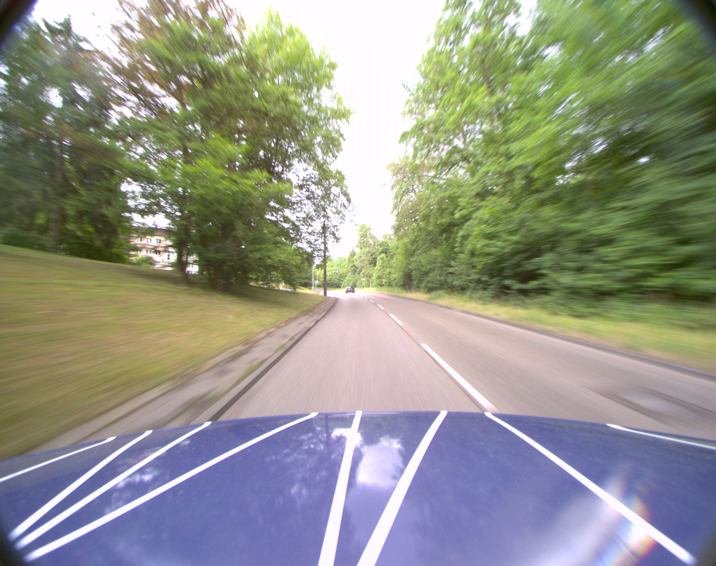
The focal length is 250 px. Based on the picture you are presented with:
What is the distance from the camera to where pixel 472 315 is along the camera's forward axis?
11.0m

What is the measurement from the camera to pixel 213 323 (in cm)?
789

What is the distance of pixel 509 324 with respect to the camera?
8362 mm

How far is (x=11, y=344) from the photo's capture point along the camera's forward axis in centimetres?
386

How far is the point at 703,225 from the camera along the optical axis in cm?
451

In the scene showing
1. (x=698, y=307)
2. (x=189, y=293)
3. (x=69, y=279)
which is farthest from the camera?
(x=189, y=293)

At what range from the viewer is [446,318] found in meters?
11.0

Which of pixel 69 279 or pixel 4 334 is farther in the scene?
pixel 69 279

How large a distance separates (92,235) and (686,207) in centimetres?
3424

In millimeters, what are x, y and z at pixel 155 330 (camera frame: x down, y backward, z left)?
(1077, -6074, 4925)

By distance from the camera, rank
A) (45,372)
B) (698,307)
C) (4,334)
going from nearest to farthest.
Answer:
(45,372), (4,334), (698,307)

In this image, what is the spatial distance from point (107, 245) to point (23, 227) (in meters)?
4.34

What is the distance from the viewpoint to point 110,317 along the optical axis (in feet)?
19.8

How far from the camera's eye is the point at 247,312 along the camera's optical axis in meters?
10.6

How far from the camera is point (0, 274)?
6.39 meters

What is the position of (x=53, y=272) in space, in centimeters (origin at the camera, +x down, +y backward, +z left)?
(-43, -797, 970)

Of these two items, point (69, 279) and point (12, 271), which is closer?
point (12, 271)

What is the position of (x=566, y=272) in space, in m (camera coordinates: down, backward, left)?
(-0.43, -7.97, -6.55)

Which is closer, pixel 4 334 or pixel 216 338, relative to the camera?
pixel 4 334

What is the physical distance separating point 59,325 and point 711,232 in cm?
1213

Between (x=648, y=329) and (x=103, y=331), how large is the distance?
456 inches

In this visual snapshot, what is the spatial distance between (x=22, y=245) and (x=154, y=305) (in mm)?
17563

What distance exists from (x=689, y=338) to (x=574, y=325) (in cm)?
222
